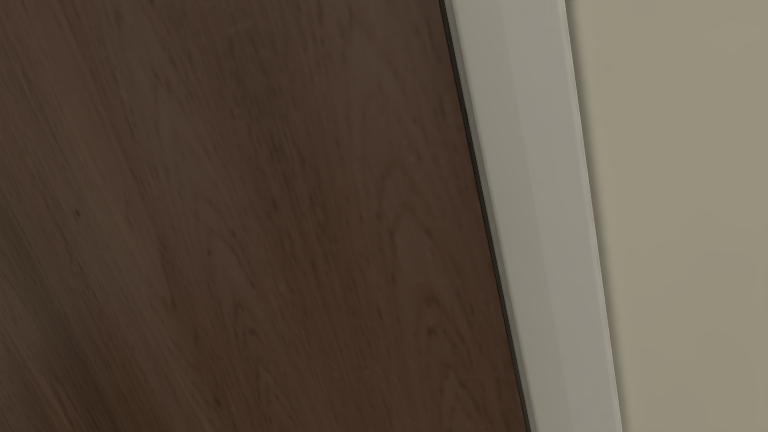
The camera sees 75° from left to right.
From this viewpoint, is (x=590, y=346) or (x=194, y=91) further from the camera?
(x=194, y=91)

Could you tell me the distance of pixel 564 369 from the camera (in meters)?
0.296

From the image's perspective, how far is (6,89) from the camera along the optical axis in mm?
409

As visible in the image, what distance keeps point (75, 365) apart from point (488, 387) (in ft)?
1.445

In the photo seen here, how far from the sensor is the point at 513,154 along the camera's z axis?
0.261 m

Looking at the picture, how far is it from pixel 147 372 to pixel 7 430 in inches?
13.20

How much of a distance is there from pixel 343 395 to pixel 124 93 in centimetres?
28.0

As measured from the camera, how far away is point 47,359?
547mm

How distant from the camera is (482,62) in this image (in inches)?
9.87

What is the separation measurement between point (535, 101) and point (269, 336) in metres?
0.274

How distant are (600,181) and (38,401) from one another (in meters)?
0.658

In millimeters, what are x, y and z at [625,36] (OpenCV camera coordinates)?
(112, -84, 234)

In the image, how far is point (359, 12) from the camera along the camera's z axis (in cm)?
27.8

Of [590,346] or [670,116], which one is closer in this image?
[670,116]

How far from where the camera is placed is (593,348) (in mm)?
284

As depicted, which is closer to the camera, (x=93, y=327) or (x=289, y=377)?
(x=289, y=377)

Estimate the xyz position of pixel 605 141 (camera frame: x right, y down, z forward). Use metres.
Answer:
(0.112, -0.038, 0.254)

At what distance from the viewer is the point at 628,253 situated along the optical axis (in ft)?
0.888

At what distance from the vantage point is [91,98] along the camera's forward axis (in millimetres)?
378

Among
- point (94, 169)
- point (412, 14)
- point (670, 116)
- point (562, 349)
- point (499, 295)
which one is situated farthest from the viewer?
point (94, 169)

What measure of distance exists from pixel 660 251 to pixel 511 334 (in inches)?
4.26

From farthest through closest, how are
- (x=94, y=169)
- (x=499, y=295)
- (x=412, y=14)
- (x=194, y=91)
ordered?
(x=94, y=169), (x=194, y=91), (x=499, y=295), (x=412, y=14)

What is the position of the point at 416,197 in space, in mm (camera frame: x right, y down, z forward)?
(20, -11, 308)
